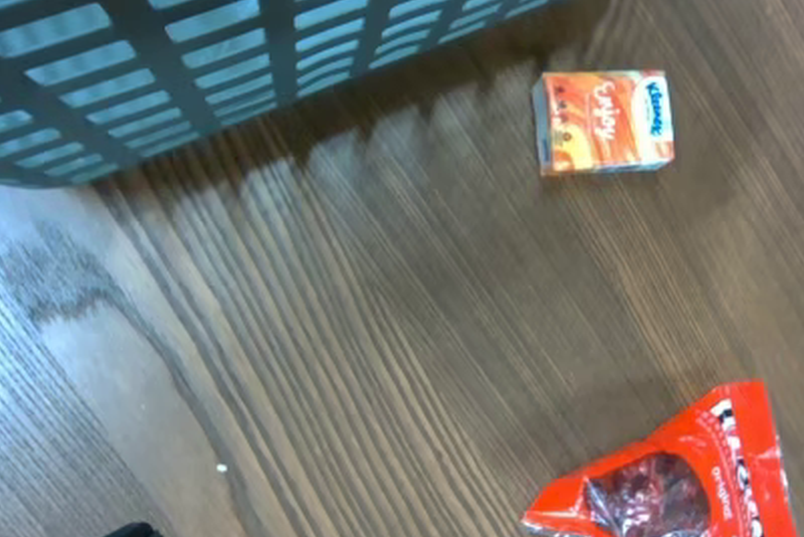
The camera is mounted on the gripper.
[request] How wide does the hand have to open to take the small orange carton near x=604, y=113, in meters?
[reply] Best guess: 0.053 meters.
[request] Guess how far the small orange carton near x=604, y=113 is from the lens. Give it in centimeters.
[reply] Somewhere near 35.7 centimeters.
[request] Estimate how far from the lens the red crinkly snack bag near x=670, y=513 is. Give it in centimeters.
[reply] About 34.6 centimeters.
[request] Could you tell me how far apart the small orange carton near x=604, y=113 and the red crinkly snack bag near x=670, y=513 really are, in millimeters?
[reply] Approximately 219 millimeters.
